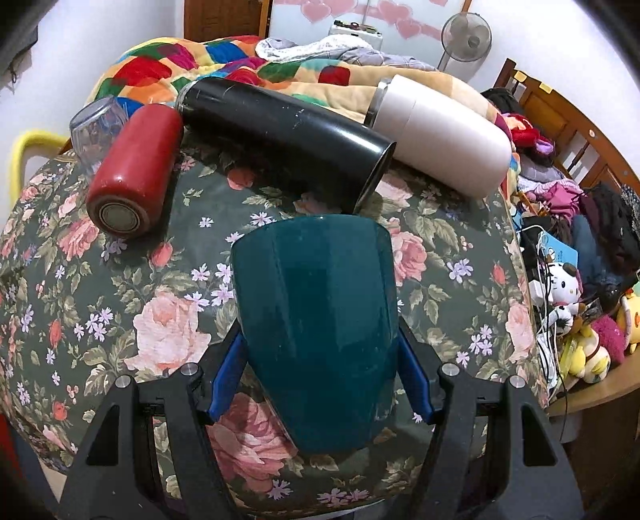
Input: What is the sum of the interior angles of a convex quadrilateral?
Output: 360 degrees
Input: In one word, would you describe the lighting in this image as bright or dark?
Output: Bright
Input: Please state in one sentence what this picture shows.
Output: A black gripper with blue pads is positioned around a dark green cup above a floral-patterned cloth, with several other cylindrical containers, a colourful fabric and a pile of clothes and toys nearby.
Input: I'd like the distance from the camera to the cup @ (315, 315). Reply in plain English.
Output: 7.9 centimetres or so.
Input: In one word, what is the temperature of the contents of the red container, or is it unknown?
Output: Unknown
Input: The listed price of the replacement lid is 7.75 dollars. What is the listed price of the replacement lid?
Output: The listed price of the replacement lid is 7.75 dollars.
